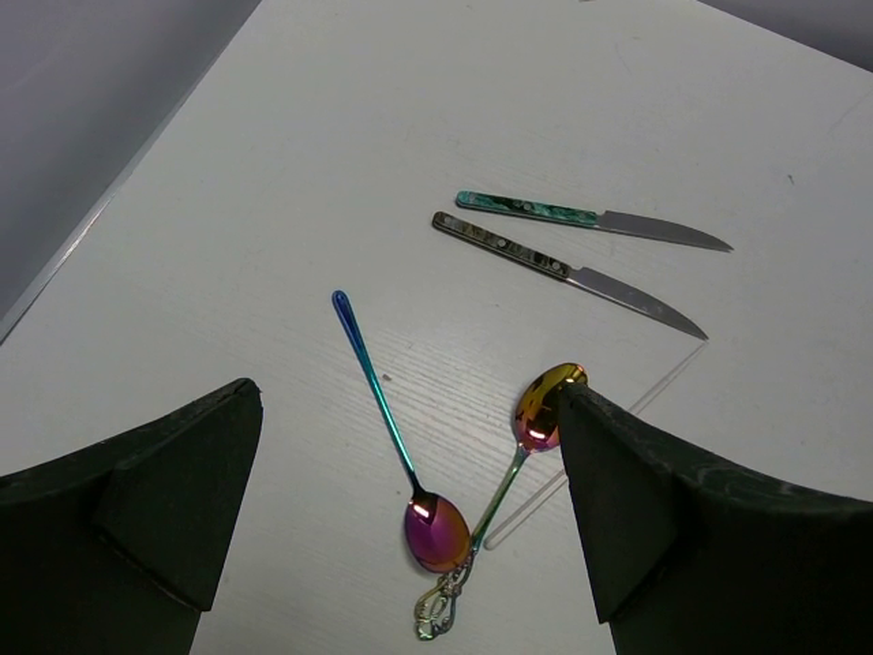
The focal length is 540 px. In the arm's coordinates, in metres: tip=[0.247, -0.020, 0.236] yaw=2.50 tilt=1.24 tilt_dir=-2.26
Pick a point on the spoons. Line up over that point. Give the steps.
Spoons: pixel (437, 530)
Where the gripper would land: (373, 473)
Error right in the image ≈ 0.041 m
Error up in the image ≈ -0.036 m
Image right, in the arm's axes = (cos(yaw), sin(yaw)) = (cos(2.50), sin(2.50)) = (-0.801, 0.598)
Image up, in the arm's axes = (-sin(yaw), cos(yaw)) = (-0.598, -0.801)
Move = error right · image right + error up · image up = 0.041 · (-0.801, 0.598) + (-0.036) · (-0.598, -0.801) = (-0.011, 0.053) m
Target = tip + move = (0.247, -0.020) + (-0.011, 0.053) = (0.236, 0.033) m
Length of the move = √((-0.011)² + 0.053²) = 0.054 m
Lined up already (within 0.02 m)? 0.054 ≥ 0.02, so no
